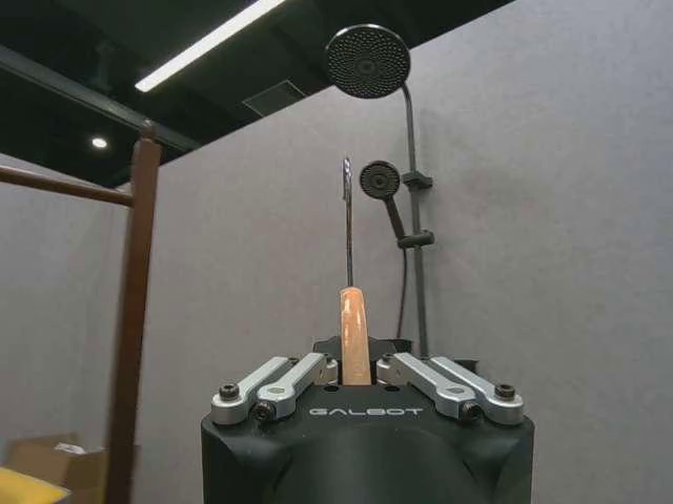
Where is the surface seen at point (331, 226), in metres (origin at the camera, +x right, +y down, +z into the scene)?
(0.002, -0.103, 1.504)

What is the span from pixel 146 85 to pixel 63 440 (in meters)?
3.162

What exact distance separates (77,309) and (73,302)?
1.63 inches

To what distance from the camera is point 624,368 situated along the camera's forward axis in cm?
92.3

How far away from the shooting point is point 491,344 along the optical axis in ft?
3.609

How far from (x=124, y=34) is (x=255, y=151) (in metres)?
2.982

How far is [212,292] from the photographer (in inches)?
71.71

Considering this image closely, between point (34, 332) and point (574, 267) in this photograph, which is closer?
point (574, 267)

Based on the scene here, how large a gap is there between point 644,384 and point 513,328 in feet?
0.956

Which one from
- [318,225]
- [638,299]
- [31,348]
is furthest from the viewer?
[31,348]

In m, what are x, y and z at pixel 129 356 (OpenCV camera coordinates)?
(-0.316, 0.161, 0.642)

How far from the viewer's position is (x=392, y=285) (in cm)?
131.0

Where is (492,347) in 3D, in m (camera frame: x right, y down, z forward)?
(0.433, 0.249, 1.098)

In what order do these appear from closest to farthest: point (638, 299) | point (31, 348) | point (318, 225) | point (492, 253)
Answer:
1. point (638, 299)
2. point (492, 253)
3. point (318, 225)
4. point (31, 348)

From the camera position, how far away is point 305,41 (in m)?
3.786

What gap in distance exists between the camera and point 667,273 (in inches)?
35.86

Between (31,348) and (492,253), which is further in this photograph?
(31,348)

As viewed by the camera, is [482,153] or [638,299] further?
[482,153]

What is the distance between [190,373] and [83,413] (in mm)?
896

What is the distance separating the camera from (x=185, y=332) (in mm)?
1876

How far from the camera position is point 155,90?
425.3 cm

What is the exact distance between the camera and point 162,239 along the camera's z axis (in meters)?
2.133

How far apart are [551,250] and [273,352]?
99.6 cm
